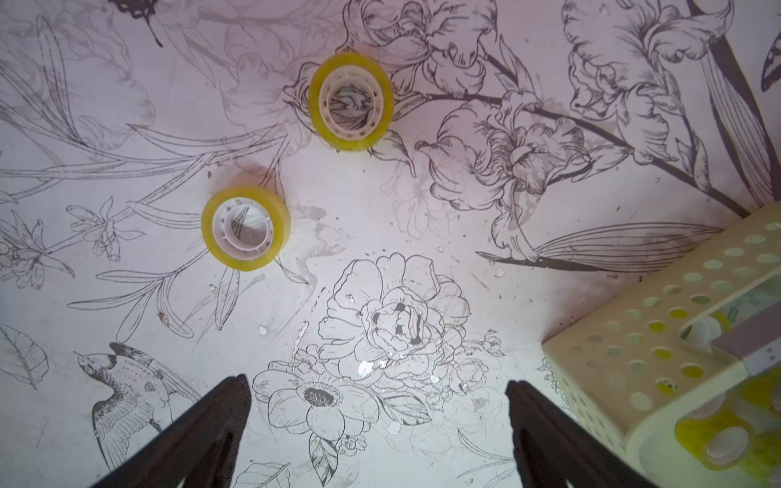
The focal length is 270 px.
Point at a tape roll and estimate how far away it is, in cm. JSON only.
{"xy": [245, 219], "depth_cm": 17.8}
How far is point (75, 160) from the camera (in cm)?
16.4
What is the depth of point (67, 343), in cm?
18.9
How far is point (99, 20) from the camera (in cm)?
15.0
